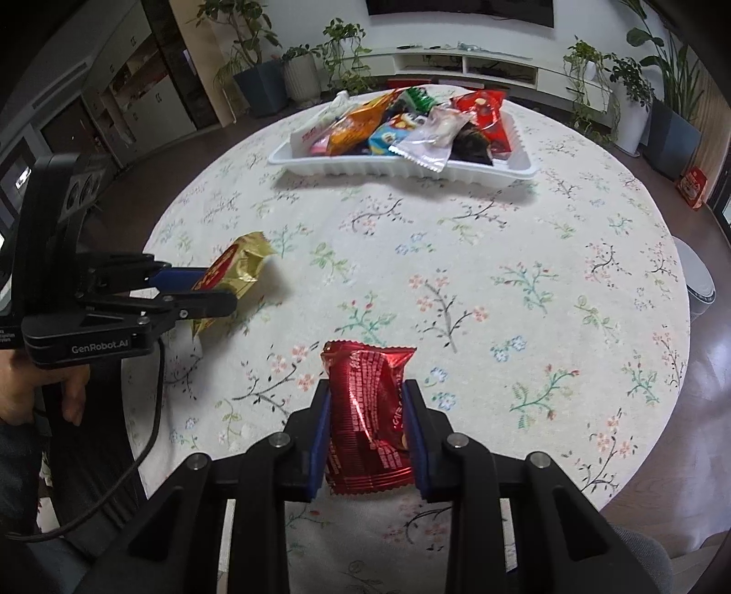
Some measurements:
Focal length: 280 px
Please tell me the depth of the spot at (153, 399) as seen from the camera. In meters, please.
That's 0.161 meters.

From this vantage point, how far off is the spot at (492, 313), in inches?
6.3 inches, roughly.

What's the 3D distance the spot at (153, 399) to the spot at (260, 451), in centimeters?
About 16.7 centimeters, straight-line.

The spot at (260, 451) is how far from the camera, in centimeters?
I'd say 6.4 centimeters.

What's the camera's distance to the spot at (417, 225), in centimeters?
That's 20.9 centimeters.

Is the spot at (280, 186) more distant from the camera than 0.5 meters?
no

